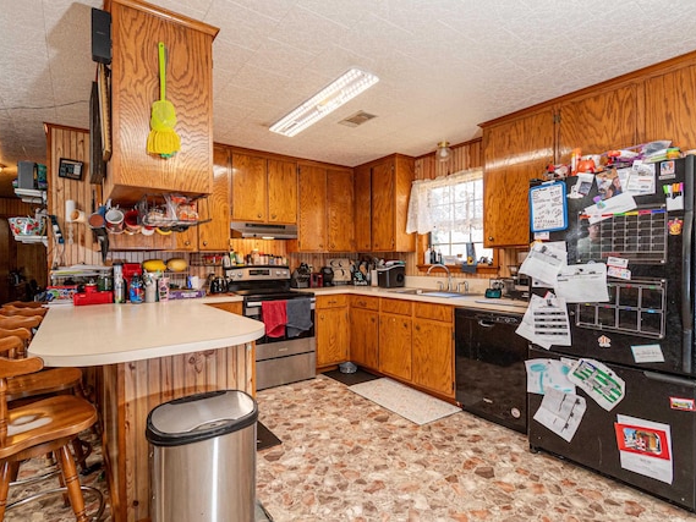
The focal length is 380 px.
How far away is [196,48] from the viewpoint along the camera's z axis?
6.41 feet

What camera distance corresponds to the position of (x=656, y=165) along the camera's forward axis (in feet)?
6.58

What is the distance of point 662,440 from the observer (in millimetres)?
1966

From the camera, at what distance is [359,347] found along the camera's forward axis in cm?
432

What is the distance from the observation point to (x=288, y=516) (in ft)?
6.28

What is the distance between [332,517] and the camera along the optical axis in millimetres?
1908

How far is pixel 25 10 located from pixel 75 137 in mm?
1902

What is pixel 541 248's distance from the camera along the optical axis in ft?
8.09

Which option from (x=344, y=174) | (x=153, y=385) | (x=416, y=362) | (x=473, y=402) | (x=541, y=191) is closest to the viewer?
(x=153, y=385)

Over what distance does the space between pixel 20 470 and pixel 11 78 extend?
8.25 feet

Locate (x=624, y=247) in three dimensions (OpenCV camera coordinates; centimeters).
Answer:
(153, -8, 210)

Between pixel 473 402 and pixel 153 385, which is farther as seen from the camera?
pixel 473 402

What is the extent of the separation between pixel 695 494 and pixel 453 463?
1182 mm

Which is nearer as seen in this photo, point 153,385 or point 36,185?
point 153,385

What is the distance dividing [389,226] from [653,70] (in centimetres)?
270

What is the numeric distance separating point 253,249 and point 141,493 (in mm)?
3061

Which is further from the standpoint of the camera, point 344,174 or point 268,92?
point 344,174

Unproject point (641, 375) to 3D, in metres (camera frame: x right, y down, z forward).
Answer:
(1.58, 0.62, 2.04)

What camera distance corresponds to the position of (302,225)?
15.0 feet

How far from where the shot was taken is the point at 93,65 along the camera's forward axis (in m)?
2.35

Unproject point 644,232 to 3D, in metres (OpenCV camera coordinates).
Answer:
(1.59, -0.15, 2.03)

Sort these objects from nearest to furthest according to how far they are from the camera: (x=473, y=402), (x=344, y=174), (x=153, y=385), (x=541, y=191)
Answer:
(x=153, y=385) → (x=541, y=191) → (x=473, y=402) → (x=344, y=174)

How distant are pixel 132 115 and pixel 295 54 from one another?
3.23 ft
